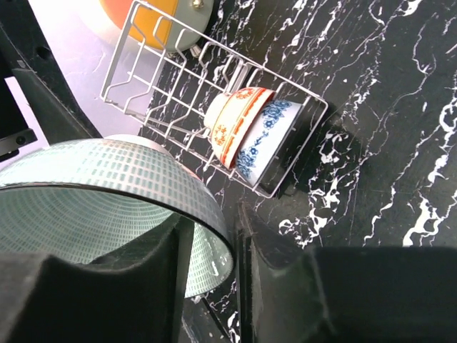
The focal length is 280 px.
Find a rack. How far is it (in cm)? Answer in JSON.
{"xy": [226, 78], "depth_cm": 54.0}
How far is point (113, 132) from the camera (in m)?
0.818
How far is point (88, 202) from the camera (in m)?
0.159
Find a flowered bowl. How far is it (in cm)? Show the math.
Location: (270, 126)
Edge pixels: (242, 175), (286, 101)
Apparent size = sqrt((286 - 242)^2 + (175 - 101)^2) = 86 px
True size ≈ 10.0 cm
Depth = focal length * true size / apparent size = 280 * 10.0 / 86 = 32.6 cm
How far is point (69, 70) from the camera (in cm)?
68.5
